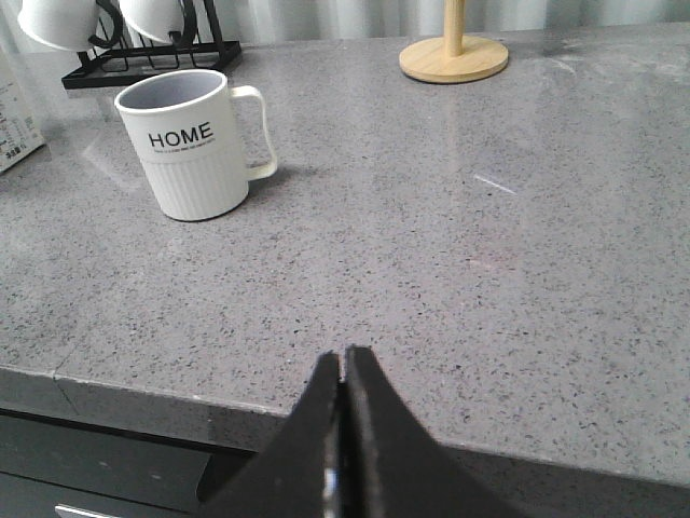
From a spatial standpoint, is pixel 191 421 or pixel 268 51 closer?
pixel 191 421

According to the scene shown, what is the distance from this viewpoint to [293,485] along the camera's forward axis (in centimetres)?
6.7

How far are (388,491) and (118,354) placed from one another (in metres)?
0.292

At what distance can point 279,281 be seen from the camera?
0.355 m

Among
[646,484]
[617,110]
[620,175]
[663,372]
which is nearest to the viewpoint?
[646,484]

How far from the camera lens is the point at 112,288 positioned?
0.372 m

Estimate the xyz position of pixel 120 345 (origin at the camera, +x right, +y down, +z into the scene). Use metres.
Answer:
(-0.134, 0.060, 0.324)

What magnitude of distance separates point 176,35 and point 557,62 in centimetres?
45.6

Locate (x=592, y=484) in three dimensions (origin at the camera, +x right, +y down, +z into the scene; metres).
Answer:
(0.109, 0.103, 0.233)

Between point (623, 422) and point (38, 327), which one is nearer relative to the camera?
point (623, 422)

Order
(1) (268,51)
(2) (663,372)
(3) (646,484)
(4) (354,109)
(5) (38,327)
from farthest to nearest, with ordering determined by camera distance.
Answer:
1. (1) (268,51)
2. (4) (354,109)
3. (5) (38,327)
4. (2) (663,372)
5. (3) (646,484)

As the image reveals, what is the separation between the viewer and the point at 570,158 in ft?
1.440

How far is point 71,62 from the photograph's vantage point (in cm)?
87.0

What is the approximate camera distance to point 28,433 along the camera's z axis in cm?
38.3

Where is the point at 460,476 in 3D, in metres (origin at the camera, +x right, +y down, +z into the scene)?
(0.015, 0.029, 0.068)

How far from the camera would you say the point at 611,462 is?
231mm

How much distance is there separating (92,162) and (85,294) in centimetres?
22.5

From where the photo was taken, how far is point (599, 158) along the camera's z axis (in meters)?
0.434

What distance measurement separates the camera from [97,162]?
543mm

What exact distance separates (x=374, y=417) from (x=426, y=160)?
0.400 metres

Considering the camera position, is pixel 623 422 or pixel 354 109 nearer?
pixel 623 422

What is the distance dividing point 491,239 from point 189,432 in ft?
0.747

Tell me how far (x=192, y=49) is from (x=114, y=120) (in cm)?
21.7
